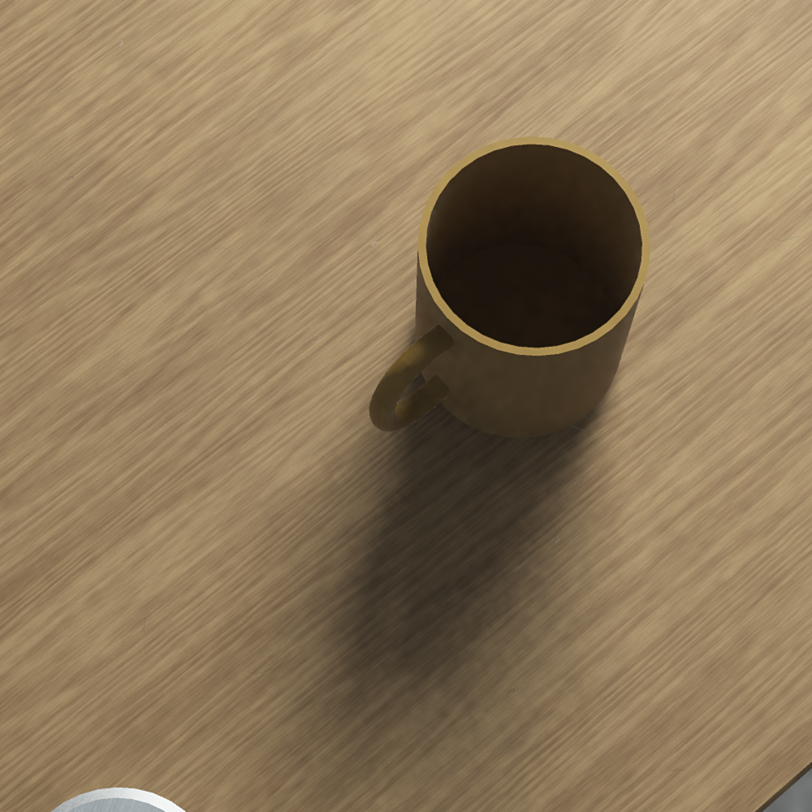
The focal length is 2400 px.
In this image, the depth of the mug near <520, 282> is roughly 998mm.
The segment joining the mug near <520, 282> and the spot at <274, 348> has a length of 106mm.
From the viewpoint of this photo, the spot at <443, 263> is 981mm away.
